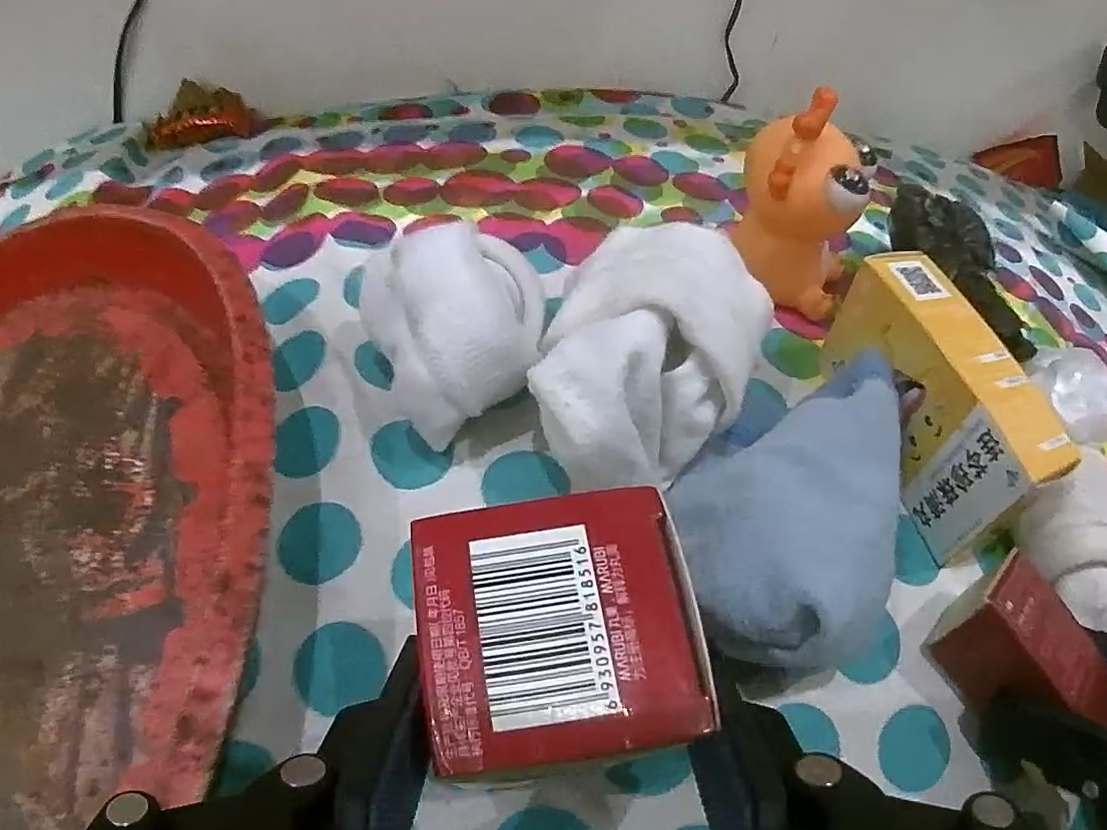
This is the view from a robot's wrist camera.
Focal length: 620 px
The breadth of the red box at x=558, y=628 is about 4.5cm.
